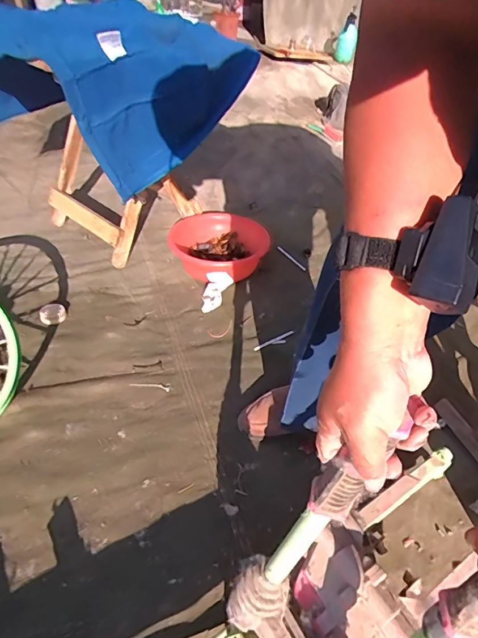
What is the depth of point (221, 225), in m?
1.08
